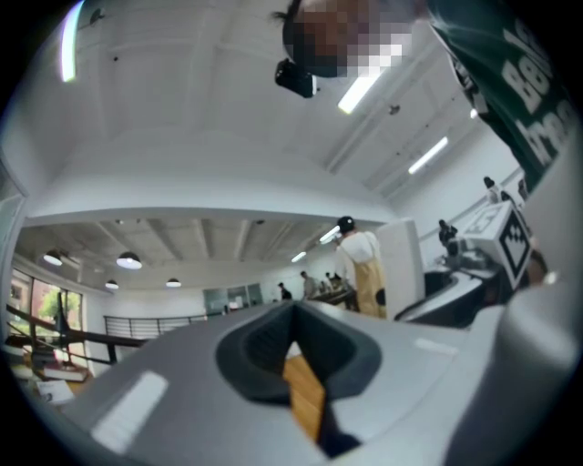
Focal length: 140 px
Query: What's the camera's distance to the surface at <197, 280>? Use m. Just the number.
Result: 4.75
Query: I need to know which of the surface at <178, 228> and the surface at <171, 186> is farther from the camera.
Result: surface at <178, 228>
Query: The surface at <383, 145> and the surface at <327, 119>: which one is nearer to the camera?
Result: surface at <327, 119>
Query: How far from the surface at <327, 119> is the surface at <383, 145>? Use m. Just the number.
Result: 1.59
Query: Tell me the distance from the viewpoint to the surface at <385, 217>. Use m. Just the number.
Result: 3.36
